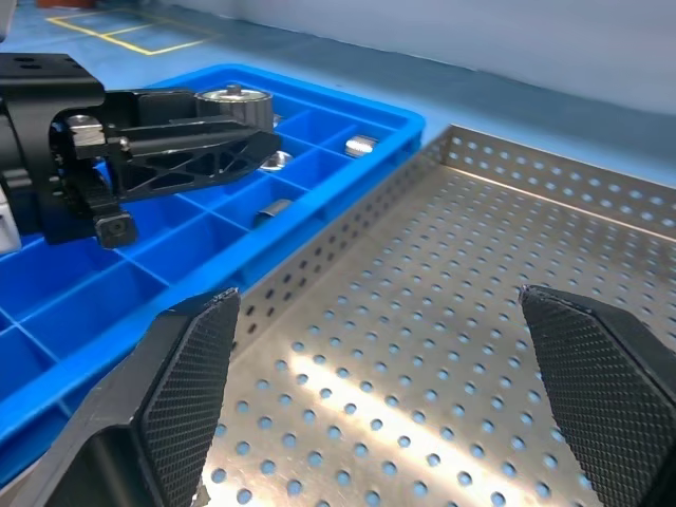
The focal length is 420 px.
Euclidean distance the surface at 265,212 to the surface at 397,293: 11.0 cm.
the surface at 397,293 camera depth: 29.1 cm.
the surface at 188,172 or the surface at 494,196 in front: The surface at 188,172.
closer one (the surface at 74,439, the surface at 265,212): The surface at 74,439.
